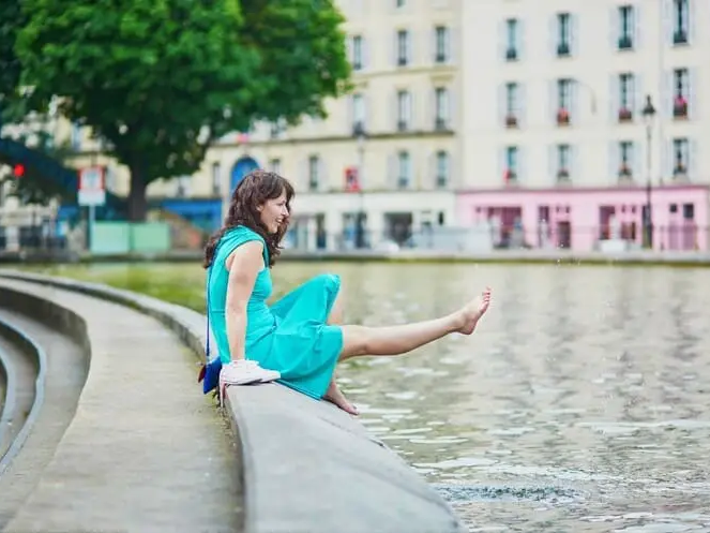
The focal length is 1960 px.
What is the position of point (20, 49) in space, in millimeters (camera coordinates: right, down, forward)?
(-9494, -6147, 55529)

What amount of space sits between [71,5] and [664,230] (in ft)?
92.4

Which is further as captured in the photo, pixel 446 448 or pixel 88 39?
pixel 88 39

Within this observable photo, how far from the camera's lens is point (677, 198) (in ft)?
260

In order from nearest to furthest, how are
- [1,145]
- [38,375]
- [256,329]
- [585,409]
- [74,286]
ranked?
1. [256,329]
2. [585,409]
3. [38,375]
4. [74,286]
5. [1,145]

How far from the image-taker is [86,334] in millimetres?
17398

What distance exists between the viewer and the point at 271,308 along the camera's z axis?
34.6 ft

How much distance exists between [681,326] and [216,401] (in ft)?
46.2

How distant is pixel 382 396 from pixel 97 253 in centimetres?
5060

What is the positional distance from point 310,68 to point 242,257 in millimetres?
50761

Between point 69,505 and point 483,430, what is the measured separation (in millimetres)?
5936

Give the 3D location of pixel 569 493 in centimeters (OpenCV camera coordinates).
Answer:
(103, 109, 940)

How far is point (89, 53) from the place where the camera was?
54.4m

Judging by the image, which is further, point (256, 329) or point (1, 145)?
point (1, 145)

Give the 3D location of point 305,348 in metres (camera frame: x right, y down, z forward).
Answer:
(-0.25, 0.42, 10.07)

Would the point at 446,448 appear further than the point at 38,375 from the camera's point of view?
No

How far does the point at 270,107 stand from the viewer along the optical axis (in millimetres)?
59148

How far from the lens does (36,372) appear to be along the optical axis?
59.5 ft

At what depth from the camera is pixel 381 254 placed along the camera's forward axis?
221 ft

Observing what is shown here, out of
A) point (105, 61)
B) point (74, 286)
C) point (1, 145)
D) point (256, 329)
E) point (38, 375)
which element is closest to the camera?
point (256, 329)

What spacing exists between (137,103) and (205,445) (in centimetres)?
4865

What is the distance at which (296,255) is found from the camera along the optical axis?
6587 cm

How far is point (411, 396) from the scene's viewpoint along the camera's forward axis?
48.6ft
